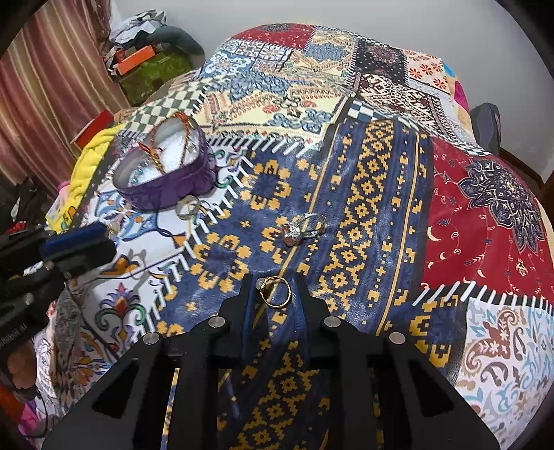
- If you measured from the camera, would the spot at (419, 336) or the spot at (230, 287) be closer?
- the spot at (419, 336)
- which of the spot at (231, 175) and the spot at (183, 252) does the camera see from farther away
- the spot at (231, 175)
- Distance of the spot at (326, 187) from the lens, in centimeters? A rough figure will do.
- 15 centimeters
